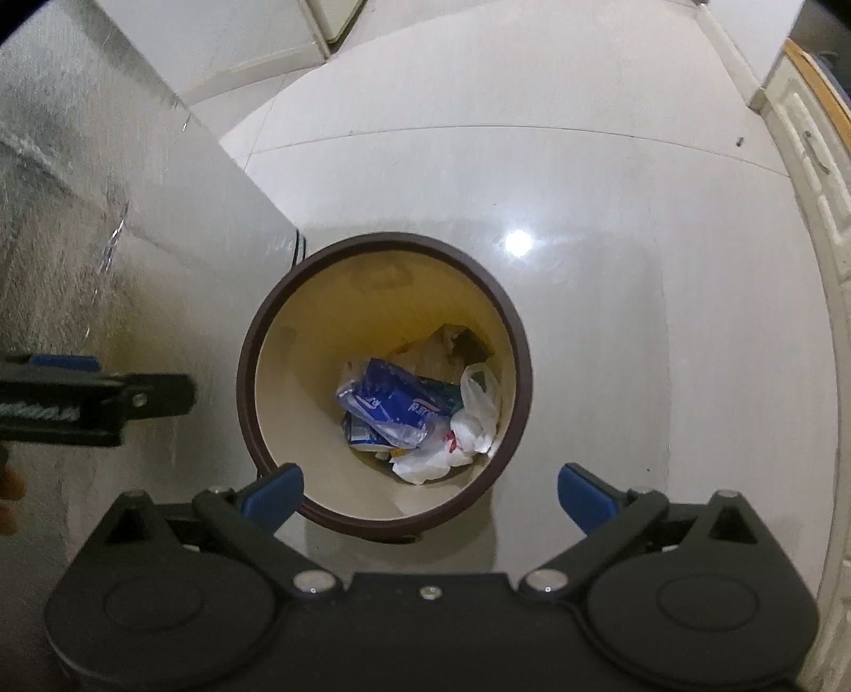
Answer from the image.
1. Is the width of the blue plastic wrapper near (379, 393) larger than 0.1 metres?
no
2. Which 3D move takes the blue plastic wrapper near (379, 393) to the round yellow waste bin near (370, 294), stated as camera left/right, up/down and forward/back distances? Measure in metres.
left by 0.003 metres, then up by 0.106 metres, then back by 0.050 metres
